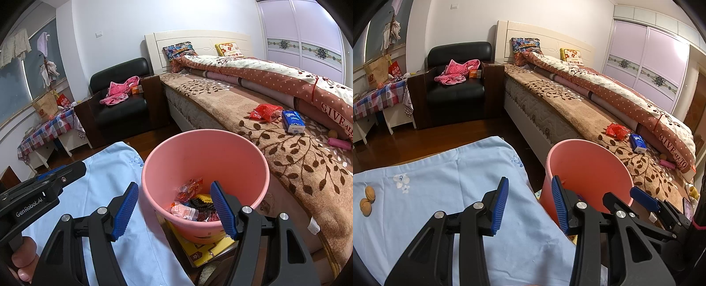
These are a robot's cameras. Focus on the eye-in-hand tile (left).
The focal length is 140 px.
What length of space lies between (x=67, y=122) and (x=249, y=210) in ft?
5.191

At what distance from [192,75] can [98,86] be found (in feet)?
3.942

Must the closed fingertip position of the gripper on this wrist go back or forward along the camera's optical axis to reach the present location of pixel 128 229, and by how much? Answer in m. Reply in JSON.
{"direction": "forward", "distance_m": 0.047}

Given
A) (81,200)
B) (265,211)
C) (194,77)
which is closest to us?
(81,200)

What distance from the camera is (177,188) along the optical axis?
363mm

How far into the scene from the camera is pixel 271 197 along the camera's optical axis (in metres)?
0.272

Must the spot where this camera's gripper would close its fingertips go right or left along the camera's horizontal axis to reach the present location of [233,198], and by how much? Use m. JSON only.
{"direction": "right", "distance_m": 0.042}

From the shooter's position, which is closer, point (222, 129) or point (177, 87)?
point (222, 129)

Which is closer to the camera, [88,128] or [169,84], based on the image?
[169,84]

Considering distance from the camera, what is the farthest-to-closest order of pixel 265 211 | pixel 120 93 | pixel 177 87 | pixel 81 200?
1. pixel 120 93
2. pixel 177 87
3. pixel 265 211
4. pixel 81 200

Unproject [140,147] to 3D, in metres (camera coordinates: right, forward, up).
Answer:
(-0.319, 1.221, 0.022)

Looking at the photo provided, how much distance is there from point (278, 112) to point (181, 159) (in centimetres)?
31.5

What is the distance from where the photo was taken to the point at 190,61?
1.062m

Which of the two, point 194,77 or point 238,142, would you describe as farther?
point 194,77

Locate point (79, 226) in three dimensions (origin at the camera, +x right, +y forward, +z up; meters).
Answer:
(-0.062, 0.060, -0.050)

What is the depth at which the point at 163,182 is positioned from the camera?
29.7cm

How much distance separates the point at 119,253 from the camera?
0.485 ft

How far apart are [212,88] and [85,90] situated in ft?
5.606

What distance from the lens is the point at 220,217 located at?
3.40 inches

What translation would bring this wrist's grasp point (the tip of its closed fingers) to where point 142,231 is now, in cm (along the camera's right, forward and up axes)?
(-5.1, 4.6, -8.8)

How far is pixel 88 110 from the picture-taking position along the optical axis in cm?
107.4

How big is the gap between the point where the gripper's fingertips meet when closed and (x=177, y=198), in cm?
25.2

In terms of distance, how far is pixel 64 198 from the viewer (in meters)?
0.246

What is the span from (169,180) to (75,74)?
197.1 cm

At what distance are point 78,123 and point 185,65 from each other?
122.1 centimetres

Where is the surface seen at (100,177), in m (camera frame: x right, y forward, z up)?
(-0.180, 0.288, -0.068)

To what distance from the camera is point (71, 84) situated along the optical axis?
1318mm
